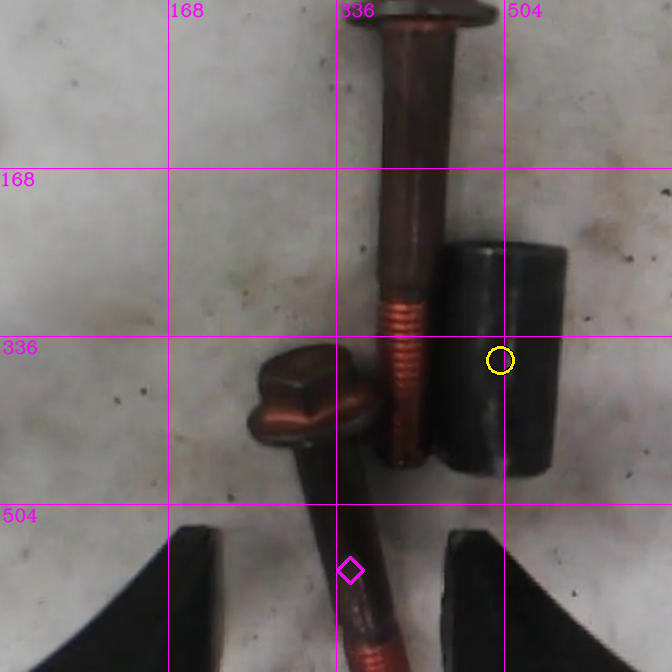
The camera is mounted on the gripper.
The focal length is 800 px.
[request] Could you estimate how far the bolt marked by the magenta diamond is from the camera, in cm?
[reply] 12.5 cm
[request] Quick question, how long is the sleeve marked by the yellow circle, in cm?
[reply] 3.4 cm
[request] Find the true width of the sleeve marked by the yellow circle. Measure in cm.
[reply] 1.8 cm
